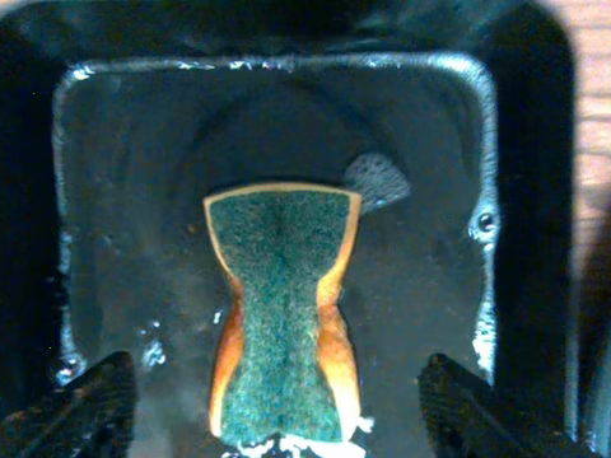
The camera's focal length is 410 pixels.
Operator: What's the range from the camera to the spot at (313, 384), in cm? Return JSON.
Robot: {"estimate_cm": 13.7}
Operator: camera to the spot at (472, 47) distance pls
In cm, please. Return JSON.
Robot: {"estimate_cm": 15.6}
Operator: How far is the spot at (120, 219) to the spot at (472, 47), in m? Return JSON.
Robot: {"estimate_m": 0.149}
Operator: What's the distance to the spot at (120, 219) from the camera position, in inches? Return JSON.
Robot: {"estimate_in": 6.3}
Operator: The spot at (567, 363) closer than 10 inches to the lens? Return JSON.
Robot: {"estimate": true}
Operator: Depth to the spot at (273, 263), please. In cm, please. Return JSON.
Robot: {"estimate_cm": 13.4}
